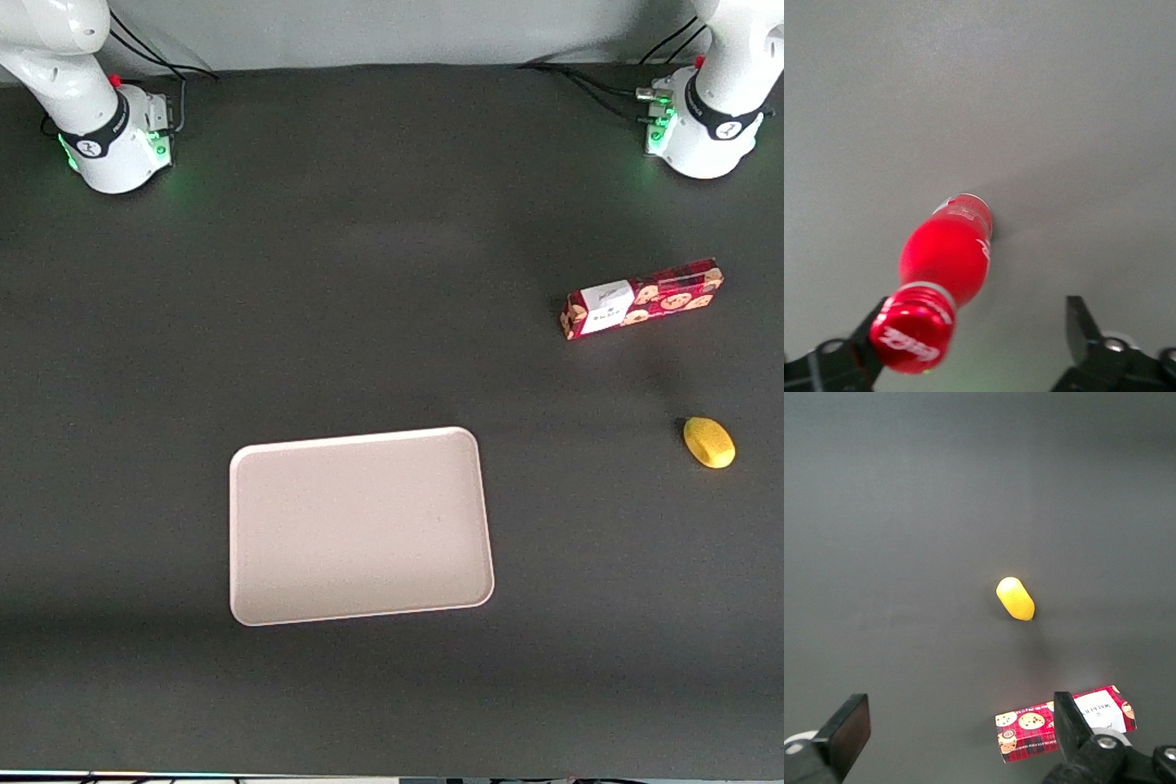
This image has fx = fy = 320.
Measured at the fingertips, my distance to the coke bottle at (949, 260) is 1.1 inches.
